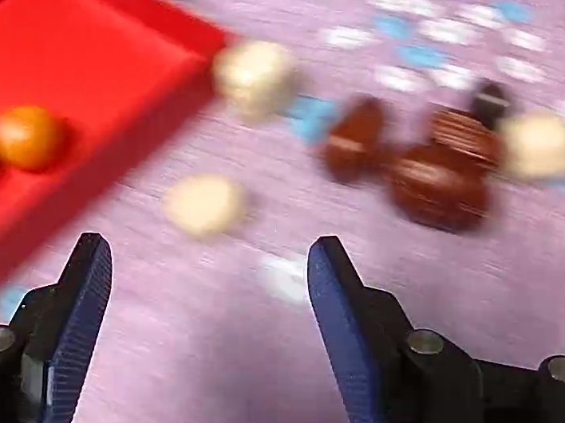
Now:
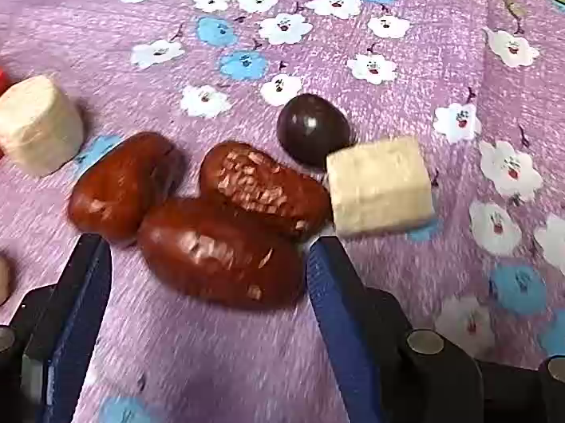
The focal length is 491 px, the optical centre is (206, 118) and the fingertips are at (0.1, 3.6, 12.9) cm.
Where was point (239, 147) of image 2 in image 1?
[447, 112]
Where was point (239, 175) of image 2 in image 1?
[451, 131]
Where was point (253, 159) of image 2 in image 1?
[459, 121]
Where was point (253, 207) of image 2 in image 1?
[463, 153]
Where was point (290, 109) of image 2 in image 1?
[475, 90]
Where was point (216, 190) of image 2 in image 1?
[434, 140]
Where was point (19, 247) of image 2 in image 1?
[250, 183]
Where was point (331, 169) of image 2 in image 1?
[504, 134]
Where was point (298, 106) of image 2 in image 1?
[483, 87]
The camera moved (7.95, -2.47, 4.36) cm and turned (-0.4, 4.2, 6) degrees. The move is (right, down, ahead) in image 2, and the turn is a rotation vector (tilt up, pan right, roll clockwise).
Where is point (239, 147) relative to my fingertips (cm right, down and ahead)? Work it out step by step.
Match in image 1: (447, 112)
Lens distortion: too large to triangulate
Depth: about 16.0 cm
Right of the camera = (x - centre x) * depth / focal length = (239 - 206) * 16.0 / 491 = 1.1 cm
Down from the camera = (y - centre y) * depth / focal length = (147 - 118) * 16.0 / 491 = 0.9 cm
From the fingertips = (right, down, depth) - fingertips = (1.1, 0.9, 16.0) - (0.1, 3.6, 12.9) = (1.0, -2.7, 3.1) cm
Would closing now pinch that exact spot? no
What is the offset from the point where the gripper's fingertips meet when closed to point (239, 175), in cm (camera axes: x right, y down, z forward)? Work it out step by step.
Match in image 1: (451, 131)
Lens distortion: too large to triangulate
Depth: about 15.3 cm
Right of the camera = (x - centre x) * depth / focal length = (239 - 206) * 15.3 / 491 = 1.0 cm
Down from the camera = (y - centre y) * depth / focal length = (175 - 118) * 15.3 / 491 = 1.8 cm
From the fingertips = (right, down, depth) - fingertips = (1.0, 1.8, 15.3) - (0.1, 3.6, 12.9) = (0.9, -1.8, 2.4) cm
Would closing now pinch that exact spot? no
